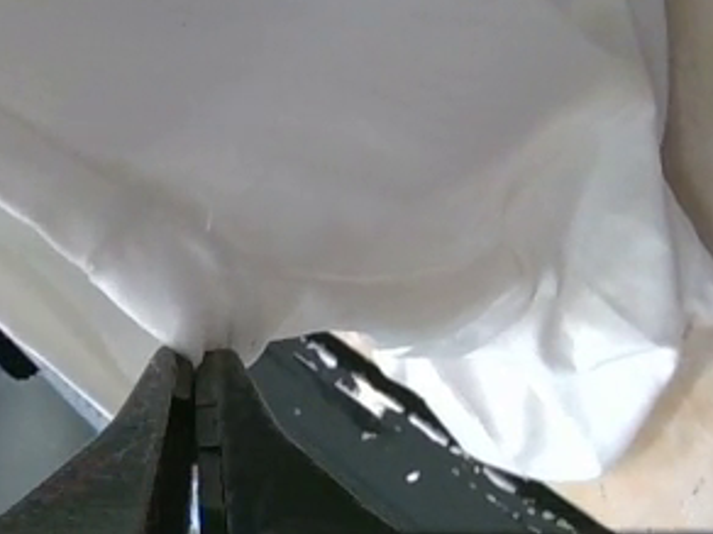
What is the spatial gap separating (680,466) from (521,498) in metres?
0.062

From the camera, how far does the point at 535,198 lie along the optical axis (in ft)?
0.963

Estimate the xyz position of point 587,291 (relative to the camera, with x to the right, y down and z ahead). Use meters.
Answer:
(0.070, 0.007, 0.307)

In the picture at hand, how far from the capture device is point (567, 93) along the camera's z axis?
29.0 cm

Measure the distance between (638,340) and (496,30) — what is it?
0.103 metres

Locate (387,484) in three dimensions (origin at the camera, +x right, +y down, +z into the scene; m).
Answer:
(0.012, 0.091, 0.409)

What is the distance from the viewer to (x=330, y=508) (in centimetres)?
8.5

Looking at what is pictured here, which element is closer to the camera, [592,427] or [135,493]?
[135,493]

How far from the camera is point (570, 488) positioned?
14.09 inches

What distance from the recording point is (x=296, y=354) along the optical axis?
435 mm

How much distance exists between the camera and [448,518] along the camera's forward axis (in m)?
0.391

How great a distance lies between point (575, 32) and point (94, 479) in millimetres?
241

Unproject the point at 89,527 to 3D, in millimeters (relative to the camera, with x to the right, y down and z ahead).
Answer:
(-22, 21, 77)

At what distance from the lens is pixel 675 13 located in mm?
317

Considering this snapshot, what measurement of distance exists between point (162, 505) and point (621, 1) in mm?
259

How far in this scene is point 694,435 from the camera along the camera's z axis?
32.9 centimetres

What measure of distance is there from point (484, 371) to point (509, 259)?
0.206ft

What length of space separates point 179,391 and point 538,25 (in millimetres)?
207

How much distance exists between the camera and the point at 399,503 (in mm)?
405
